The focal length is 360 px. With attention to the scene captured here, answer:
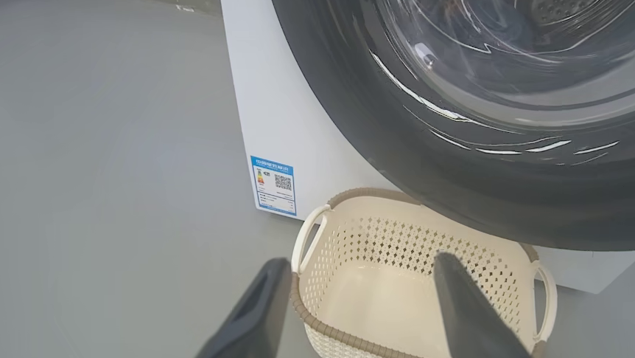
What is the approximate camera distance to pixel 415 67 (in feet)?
1.149

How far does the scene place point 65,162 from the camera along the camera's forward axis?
2.310 ft

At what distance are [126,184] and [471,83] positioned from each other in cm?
59.2

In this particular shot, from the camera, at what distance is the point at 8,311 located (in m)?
0.499

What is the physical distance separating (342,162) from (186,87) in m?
0.566

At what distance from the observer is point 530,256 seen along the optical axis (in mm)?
402

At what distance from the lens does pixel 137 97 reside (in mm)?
847

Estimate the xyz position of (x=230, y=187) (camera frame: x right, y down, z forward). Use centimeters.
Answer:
(-15.1, 1.6, 66.9)

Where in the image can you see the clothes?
[494, 18]

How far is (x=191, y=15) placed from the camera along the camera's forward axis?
1160 millimetres

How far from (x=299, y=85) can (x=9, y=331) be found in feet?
1.556

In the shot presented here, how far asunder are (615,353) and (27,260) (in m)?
0.848

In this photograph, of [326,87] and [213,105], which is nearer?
[326,87]

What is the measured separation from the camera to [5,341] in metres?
0.469

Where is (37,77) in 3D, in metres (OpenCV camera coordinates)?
(-0.621, -0.226, 0.890)

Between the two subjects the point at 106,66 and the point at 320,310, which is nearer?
the point at 320,310

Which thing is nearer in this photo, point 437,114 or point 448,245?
point 437,114

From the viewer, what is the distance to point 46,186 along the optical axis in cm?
66.4
